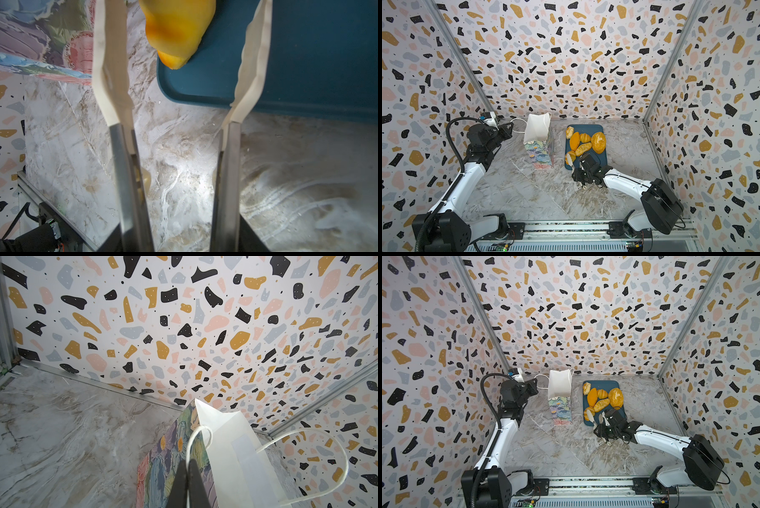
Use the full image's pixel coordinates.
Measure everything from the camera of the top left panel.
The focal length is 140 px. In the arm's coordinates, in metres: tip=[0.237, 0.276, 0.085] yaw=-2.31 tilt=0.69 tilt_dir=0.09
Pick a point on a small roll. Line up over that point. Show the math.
Small roll: pixel (178, 32)
Spot straight below the gripper: (213, 173)
Error right in the picture: about -0.012 m
Error up in the picture: about 0.119 m
Picture right, in the arm's axes = (cos(yaw), sin(yaw)) = (cos(-2.31), sin(-2.31)) = (-0.674, -0.739)
Picture up, in the arm's axes = (-sin(yaw), cos(yaw)) = (0.739, -0.674)
Move = error right * picture right + error up * picture up = -0.012 * (-0.674, -0.739) + 0.119 * (0.739, -0.674) = (0.096, -0.071) m
New position = tip + move = (0.237, 0.276) + (0.096, -0.071) = (0.333, 0.205) m
Distance to move = sqrt(0.096^2 + (-0.071)^2) = 0.119 m
Lined up already (within 0.02 m)? 0.119 >= 0.02, so no
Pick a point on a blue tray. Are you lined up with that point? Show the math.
Blue tray: pixel (322, 54)
Spot straight below the gripper: (213, 173)
Error right in the picture: about 0.084 m
Error up in the picture: about 0.098 m
Picture right, in the arm's axes = (cos(yaw), sin(yaw)) = (cos(-2.31), sin(-2.31)) = (-0.674, -0.739)
Picture up, in the arm's axes = (-sin(yaw), cos(yaw)) = (0.739, -0.674)
Move = error right * picture right + error up * picture up = 0.084 * (-0.674, -0.739) + 0.098 * (0.739, -0.674) = (0.016, -0.128) m
New position = tip + move = (0.237, 0.276) + (0.016, -0.128) = (0.253, 0.148) m
Distance to move = sqrt(0.016^2 + (-0.128)^2) = 0.129 m
Lined up (within 0.02 m)? 0.129 >= 0.02, so no
